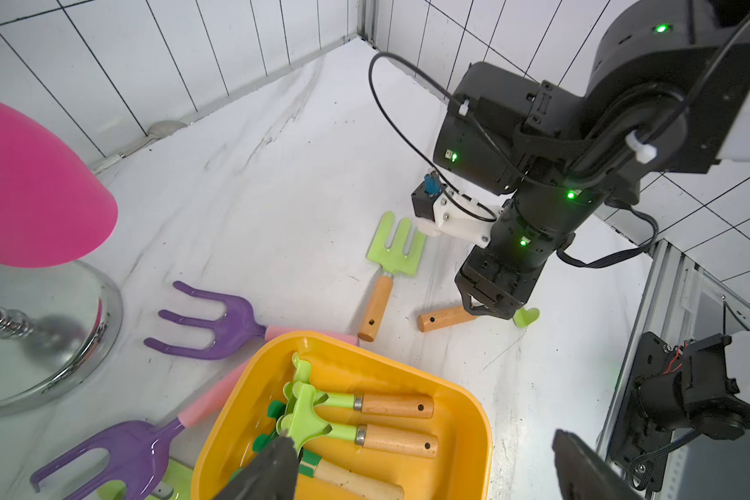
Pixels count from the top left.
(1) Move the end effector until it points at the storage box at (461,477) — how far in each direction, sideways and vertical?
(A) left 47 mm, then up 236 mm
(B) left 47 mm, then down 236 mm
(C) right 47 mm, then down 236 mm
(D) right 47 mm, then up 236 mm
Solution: (C)
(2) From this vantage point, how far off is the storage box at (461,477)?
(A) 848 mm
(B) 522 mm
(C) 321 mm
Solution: (C)
